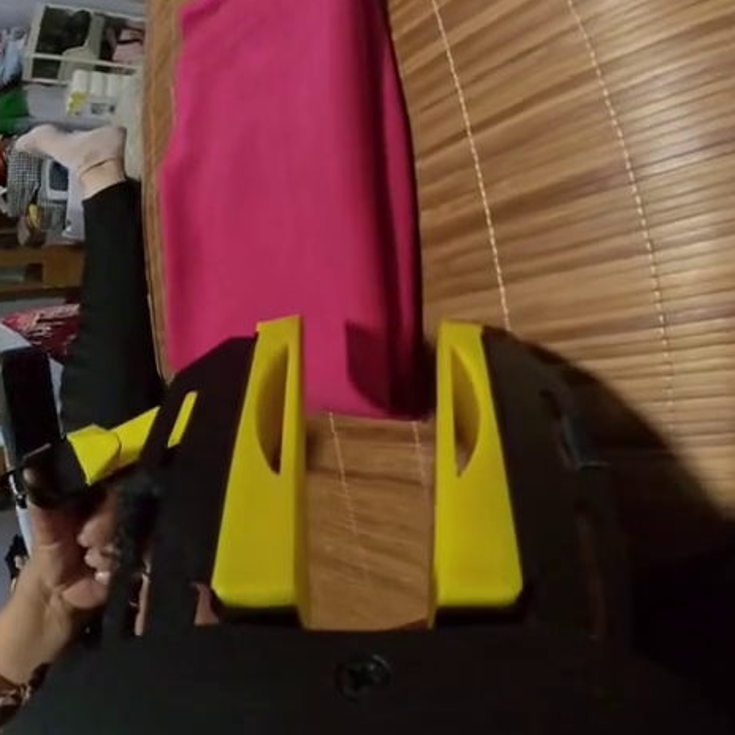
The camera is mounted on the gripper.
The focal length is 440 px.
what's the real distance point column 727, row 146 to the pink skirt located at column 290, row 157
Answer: Roughly 0.244 m
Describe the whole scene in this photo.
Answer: A black and yellow gripper is held over a brown slatted mat, with a folded pink cloth lying in front of its jaws. On the left, a person's hand is near the gripper and a leg in black clothing with a light sock is stretched out. Assorted household items are cluttered in the background at the upper left.
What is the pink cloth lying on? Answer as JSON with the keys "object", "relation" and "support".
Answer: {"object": "pink cloth", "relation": "on", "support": "brown slatted mat"}
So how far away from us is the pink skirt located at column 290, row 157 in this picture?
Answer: Roughly 0.268 m
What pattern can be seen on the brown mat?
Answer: The mat has many narrow parallel slats crossed by lines of light stitching.
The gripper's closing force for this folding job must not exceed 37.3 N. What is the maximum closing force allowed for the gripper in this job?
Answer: The maximum closing force allowed is 37.3 N.
